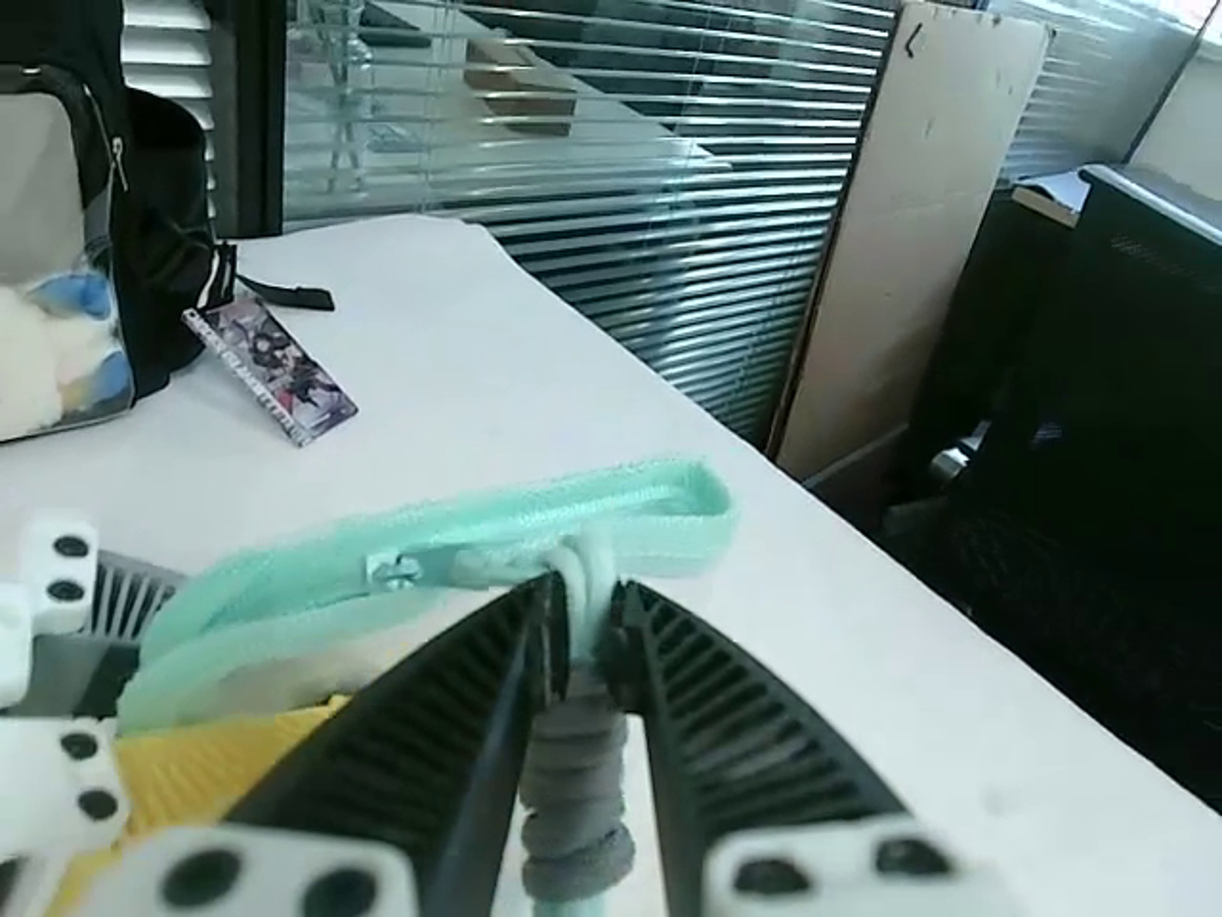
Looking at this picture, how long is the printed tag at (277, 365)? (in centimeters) About 9.1 cm.
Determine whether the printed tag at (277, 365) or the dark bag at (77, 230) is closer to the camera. The dark bag.
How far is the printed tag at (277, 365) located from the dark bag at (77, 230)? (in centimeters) About 12.2 cm.
